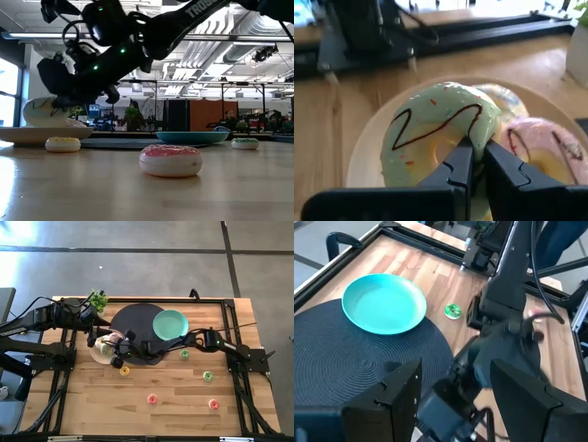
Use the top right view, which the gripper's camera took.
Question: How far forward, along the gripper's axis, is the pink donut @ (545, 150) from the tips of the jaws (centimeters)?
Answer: 2.1 centimeters.

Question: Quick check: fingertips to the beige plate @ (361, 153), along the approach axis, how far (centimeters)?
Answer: 4.2 centimeters.

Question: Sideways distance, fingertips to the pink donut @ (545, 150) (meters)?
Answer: 0.048 meters right.

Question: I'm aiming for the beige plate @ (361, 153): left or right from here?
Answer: Left.

